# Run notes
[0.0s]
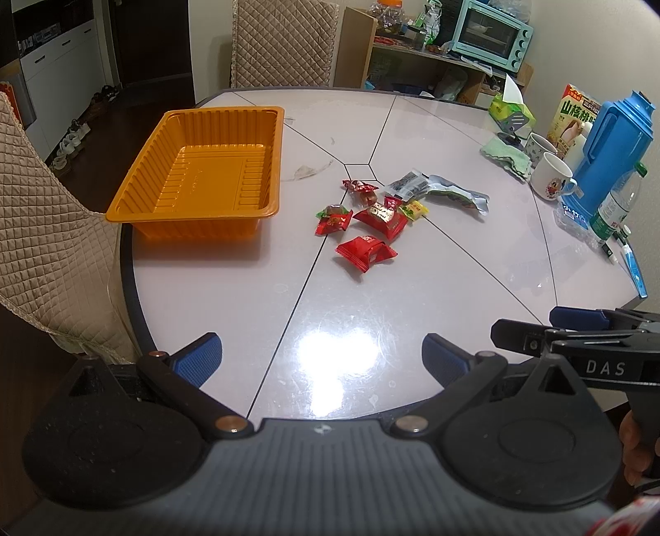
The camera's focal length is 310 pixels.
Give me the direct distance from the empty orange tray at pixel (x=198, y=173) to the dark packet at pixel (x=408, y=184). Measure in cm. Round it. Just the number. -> 33
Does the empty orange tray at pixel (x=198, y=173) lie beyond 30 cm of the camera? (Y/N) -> Y
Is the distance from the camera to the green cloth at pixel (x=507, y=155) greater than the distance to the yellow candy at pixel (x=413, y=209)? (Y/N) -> Y
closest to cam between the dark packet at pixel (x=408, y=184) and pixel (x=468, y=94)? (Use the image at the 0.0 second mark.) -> dark packet at pixel (x=408, y=184)
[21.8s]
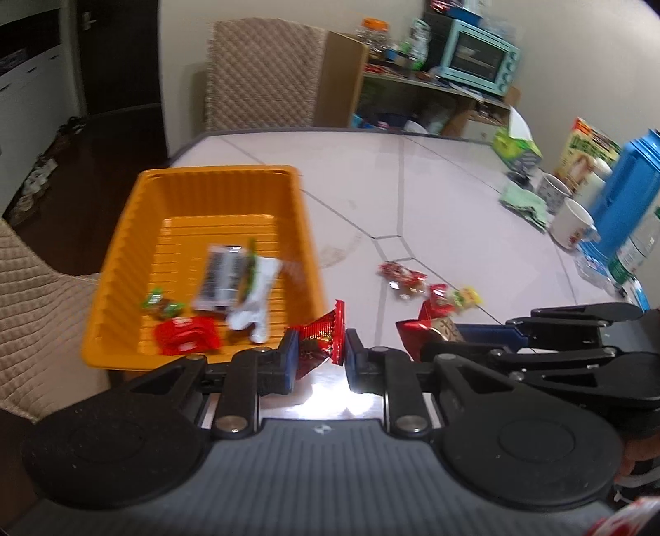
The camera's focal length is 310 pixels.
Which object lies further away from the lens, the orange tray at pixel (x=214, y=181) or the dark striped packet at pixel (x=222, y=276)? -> orange tray
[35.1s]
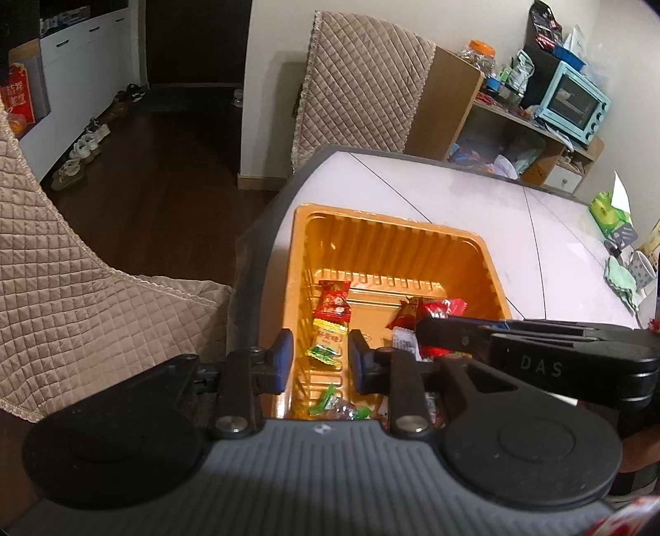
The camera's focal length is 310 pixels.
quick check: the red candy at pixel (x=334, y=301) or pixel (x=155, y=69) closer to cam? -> red candy at pixel (x=334, y=301)
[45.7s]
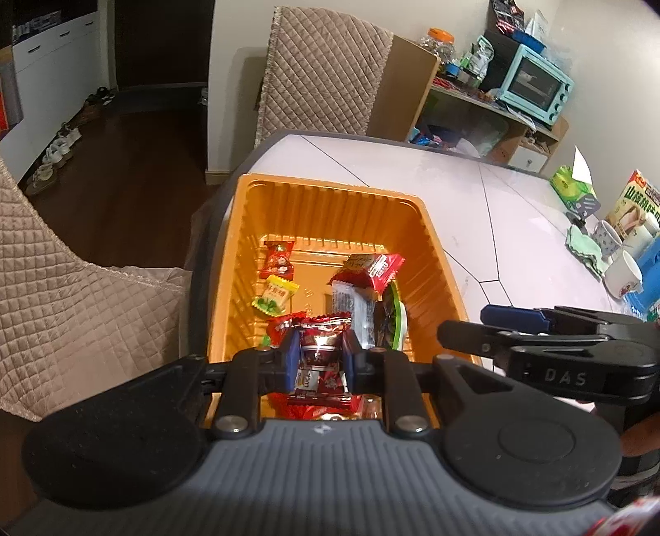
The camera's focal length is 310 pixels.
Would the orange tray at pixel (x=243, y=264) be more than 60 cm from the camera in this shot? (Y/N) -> N
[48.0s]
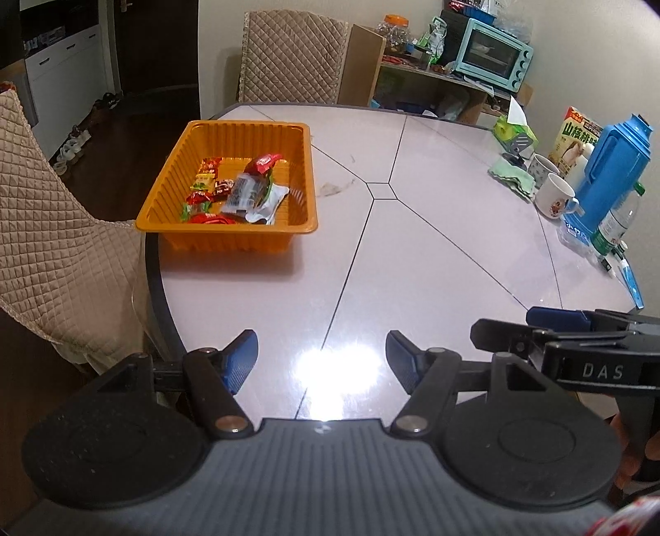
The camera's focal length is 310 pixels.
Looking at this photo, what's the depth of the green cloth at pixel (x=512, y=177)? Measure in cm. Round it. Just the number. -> 61
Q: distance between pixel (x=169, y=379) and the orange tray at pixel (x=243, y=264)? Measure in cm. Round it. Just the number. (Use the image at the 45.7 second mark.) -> 19
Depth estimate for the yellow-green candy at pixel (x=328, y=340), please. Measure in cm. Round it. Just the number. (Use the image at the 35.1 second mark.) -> 27
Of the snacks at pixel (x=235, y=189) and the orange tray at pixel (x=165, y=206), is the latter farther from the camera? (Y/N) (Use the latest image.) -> N
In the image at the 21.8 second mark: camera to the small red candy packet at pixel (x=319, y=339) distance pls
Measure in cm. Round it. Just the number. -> 15
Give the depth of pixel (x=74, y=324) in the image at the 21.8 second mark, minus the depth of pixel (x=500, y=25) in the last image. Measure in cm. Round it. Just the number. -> -42
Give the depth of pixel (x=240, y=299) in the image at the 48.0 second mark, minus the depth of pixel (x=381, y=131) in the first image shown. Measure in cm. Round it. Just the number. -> -25
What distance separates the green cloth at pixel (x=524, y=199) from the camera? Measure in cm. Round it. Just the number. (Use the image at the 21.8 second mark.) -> 56
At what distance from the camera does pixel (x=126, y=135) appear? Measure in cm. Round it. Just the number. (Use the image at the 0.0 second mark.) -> 175
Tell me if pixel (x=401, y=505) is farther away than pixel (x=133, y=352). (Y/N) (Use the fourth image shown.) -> N
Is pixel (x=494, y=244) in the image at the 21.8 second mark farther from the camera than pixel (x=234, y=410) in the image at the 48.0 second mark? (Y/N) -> Y
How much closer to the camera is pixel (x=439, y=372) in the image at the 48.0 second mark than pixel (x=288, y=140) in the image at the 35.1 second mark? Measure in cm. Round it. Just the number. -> 126
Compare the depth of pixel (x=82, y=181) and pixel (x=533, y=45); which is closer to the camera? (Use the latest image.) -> pixel (x=533, y=45)
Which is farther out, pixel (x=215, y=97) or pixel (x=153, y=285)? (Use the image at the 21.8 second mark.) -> pixel (x=215, y=97)
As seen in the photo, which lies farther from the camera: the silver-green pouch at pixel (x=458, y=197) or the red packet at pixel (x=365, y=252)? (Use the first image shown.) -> silver-green pouch
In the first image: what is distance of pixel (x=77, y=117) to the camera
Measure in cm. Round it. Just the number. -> 173
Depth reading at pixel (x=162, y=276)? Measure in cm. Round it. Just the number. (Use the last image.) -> 35
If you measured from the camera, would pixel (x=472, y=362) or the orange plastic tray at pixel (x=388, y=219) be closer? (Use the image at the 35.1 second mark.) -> pixel (x=472, y=362)
